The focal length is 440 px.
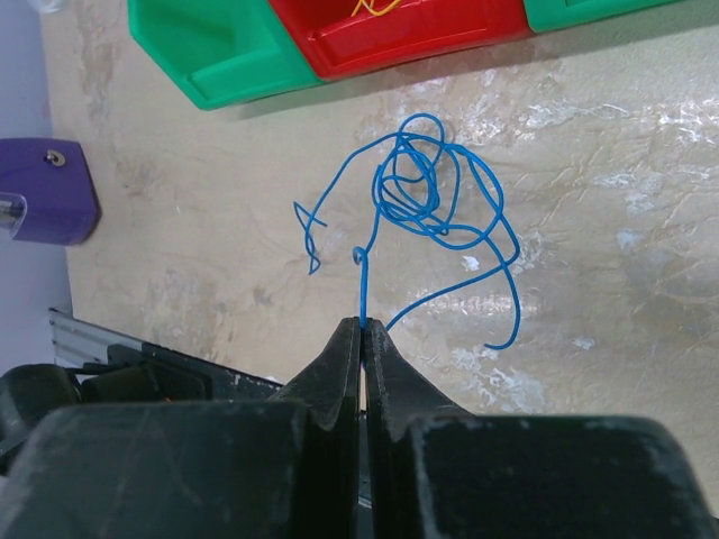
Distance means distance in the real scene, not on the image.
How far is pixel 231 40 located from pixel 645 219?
1.001ft

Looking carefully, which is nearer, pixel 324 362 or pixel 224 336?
pixel 324 362

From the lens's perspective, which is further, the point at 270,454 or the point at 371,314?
the point at 371,314

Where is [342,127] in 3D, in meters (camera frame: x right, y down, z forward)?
(-0.017, -0.097, 0.288)

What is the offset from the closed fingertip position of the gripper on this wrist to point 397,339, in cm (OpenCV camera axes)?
(2.0, 2.3, 13.5)

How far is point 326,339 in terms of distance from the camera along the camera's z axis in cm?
32.1

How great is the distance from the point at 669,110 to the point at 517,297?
0.107m

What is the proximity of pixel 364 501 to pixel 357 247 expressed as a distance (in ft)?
0.666

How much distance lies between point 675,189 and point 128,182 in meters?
0.479

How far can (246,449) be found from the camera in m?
0.032

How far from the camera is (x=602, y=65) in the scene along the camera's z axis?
19.7 centimetres

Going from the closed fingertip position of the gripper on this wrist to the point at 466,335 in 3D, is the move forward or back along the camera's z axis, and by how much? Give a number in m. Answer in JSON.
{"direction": "forward", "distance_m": 0.105}

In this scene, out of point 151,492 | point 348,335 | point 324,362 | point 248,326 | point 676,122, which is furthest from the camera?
point 248,326

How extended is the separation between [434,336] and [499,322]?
0.042m

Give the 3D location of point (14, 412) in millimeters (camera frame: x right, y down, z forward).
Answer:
(-286, 110, 352)

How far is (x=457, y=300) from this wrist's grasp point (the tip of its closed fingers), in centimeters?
11.8

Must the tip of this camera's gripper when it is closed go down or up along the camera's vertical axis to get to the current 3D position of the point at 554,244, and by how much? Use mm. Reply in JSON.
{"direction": "up", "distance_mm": 34}

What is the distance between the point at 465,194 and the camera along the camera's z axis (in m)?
0.244

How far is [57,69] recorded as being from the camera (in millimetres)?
537

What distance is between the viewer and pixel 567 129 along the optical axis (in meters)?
0.209

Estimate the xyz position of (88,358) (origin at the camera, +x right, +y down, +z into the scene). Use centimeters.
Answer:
(-37.2, 10.9, 58.1)

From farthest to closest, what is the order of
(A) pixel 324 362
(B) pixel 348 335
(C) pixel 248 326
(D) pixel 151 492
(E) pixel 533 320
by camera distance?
(C) pixel 248 326
(E) pixel 533 320
(B) pixel 348 335
(A) pixel 324 362
(D) pixel 151 492

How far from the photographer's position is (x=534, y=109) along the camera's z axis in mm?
217

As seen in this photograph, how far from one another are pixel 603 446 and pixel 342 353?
0.080 m

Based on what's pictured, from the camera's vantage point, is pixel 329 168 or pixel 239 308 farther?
pixel 239 308

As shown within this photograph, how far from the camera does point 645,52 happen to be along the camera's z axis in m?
0.187

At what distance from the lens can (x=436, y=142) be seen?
0.820 feet
